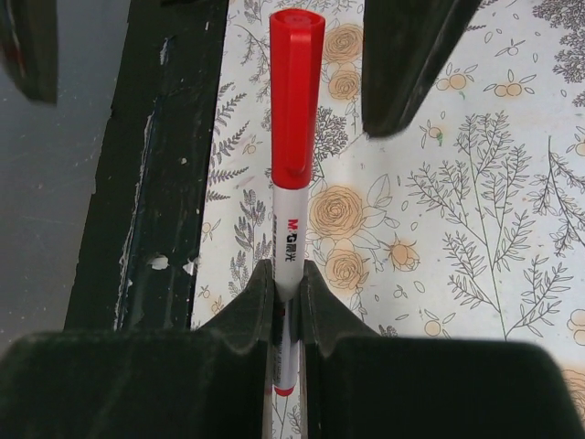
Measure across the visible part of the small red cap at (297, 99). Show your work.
Real size ≈ 1.1 cm
Opposite edges: (271, 99), (317, 99)
Size in the image = 317 - 271 = 46 px
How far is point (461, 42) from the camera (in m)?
0.26
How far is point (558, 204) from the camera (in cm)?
21.3
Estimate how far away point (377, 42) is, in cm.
9.1
